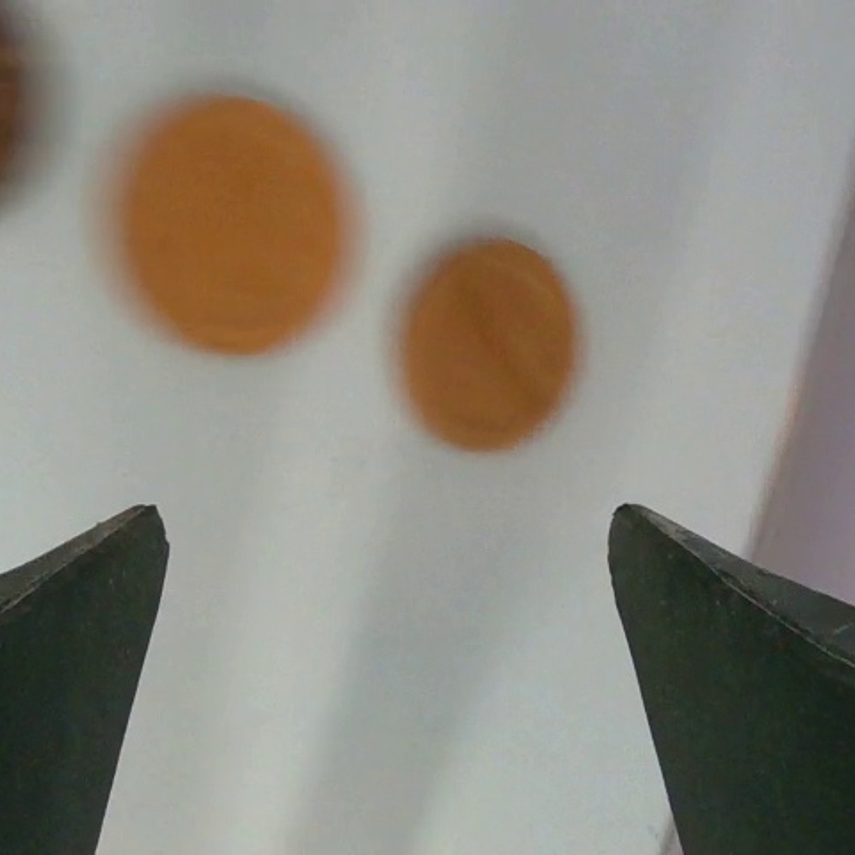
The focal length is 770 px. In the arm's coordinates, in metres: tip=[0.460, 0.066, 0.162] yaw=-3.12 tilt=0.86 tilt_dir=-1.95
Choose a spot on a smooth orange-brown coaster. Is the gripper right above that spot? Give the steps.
Smooth orange-brown coaster: at (494, 330)
Where the gripper would land: (219, 436)
Error right in the picture ≈ 0.117 m
Error up in the picture ≈ 0.040 m
Picture right, in the arm's axes = (cos(yaw), sin(yaw)) = (cos(-3.12), sin(-3.12)) = (-1.000, -0.022)
Picture up, in the arm's axes = (-sin(yaw), cos(yaw)) = (0.022, -1.000)
Move = error right * picture right + error up * picture up = 0.117 * (-1.000, -0.022) + 0.040 * (0.022, -1.000) = (-0.116, -0.043) m
New position = tip + move = (0.460, 0.066) + (-0.116, -0.043) = (0.344, 0.023) m
Length of the move = sqrt((-0.116)^2 + (-0.043)^2) = 0.124 m
Lined up (within 0.02 m)? 0.124 >= 0.02, so no
